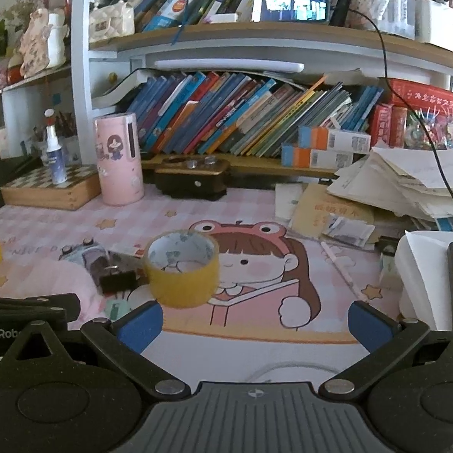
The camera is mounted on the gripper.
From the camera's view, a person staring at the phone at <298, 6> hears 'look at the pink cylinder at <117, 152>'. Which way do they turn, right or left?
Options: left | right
left
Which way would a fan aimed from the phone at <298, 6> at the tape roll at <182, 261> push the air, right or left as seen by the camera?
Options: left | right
left
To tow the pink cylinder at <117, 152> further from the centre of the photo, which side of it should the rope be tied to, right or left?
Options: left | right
left
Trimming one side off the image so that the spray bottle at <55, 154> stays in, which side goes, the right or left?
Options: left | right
right
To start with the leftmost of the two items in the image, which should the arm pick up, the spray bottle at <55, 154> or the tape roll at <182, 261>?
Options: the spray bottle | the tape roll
the spray bottle
